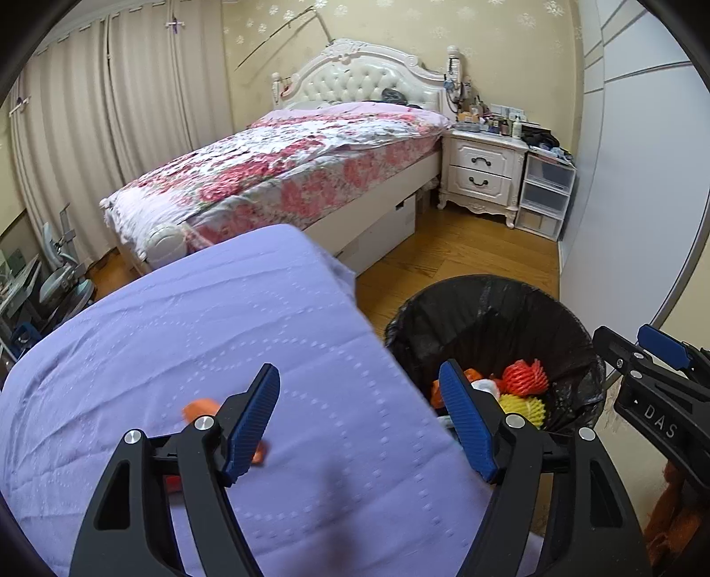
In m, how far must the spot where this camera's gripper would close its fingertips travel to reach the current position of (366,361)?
0.052

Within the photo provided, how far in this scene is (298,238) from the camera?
1.047ft

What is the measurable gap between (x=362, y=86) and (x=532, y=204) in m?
1.554

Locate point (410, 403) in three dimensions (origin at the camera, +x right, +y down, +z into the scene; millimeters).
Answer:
(31, 64, 156)

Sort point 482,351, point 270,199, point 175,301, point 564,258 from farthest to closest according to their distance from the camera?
point 564,258 > point 270,199 > point 482,351 > point 175,301

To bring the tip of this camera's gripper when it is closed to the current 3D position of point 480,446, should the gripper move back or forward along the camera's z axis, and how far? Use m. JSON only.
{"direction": "back", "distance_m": 0.062}

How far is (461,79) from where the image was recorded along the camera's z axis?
132.4 cm

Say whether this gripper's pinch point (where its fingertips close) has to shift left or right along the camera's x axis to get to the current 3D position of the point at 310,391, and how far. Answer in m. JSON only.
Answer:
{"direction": "left", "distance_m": 0.031}

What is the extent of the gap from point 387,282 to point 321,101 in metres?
1.812

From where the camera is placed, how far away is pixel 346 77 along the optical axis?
5.559ft

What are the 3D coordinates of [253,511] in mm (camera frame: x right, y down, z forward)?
(-59, 119, 109)

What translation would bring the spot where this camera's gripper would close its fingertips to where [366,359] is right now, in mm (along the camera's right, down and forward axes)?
(5, 7, 52)

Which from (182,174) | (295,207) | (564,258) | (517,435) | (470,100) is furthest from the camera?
(470,100)

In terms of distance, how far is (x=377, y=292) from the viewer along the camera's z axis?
3.818 ft

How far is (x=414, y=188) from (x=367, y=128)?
1.495ft

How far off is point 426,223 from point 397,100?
38.08 inches

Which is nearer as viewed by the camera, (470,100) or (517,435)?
(517,435)

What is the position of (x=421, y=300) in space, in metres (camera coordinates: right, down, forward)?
(0.078, 0.003, 0.335)

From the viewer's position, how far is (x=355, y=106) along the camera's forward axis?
4.948ft

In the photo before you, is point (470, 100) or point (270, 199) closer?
point (270, 199)

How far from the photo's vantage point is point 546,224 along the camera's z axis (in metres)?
1.377

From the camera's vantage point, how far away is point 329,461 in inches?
5.20

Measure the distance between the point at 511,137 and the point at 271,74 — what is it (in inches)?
96.14

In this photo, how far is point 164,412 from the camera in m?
0.155

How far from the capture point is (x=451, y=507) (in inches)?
4.13

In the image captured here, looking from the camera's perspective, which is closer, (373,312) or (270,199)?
(270,199)

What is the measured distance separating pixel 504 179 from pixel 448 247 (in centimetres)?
58.2
